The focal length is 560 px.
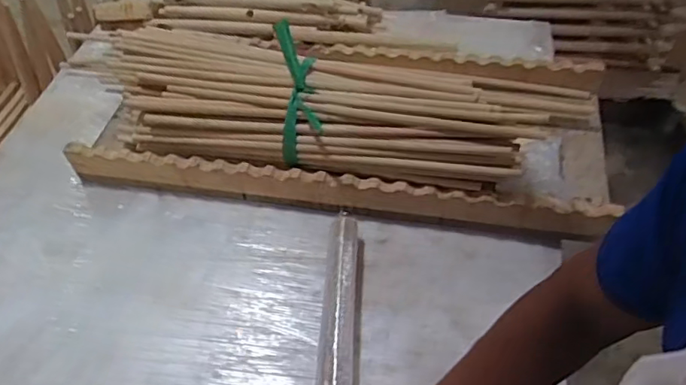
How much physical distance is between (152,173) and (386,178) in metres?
0.39

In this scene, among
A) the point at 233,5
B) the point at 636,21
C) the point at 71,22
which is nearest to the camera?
the point at 233,5

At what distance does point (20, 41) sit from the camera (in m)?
1.58

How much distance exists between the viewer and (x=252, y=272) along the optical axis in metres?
0.84

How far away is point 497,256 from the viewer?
84.0cm

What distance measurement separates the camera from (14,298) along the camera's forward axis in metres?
0.83

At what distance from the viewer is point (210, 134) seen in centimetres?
89.6

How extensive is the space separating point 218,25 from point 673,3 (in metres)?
1.55

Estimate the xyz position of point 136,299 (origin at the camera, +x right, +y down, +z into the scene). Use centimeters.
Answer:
(-29.8, 15.5, 81.4)

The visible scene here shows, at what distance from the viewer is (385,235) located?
0.87 metres

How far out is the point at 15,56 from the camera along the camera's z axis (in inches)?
63.82

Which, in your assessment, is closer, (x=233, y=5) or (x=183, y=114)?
(x=183, y=114)

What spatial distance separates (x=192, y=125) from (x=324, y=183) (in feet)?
0.76

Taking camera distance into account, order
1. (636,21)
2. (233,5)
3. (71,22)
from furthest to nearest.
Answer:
(636,21) → (71,22) → (233,5)

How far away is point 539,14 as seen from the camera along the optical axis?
6.383ft

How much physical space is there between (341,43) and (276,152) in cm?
30.9

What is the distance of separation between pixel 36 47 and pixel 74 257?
99.9 centimetres

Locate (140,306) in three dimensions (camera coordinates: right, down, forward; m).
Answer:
(-0.289, 0.163, 0.806)

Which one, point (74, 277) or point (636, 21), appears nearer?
point (74, 277)

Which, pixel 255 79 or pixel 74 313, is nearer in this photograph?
pixel 74 313

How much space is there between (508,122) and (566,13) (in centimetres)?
133.1

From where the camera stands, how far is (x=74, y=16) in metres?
1.37

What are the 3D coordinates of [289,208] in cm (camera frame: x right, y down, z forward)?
(-8.5, 2.6, 90.9)
